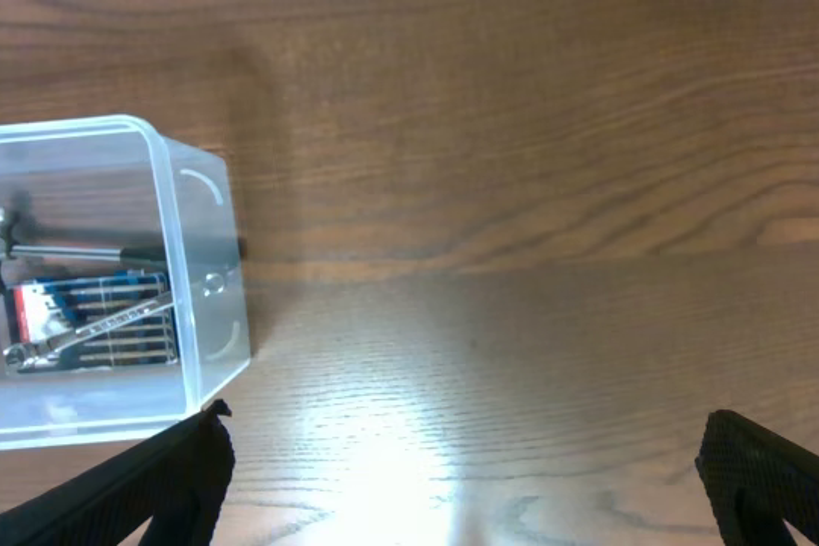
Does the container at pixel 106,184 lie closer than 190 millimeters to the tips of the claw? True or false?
False
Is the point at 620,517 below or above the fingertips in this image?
Below
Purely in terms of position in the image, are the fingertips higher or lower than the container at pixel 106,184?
Lower
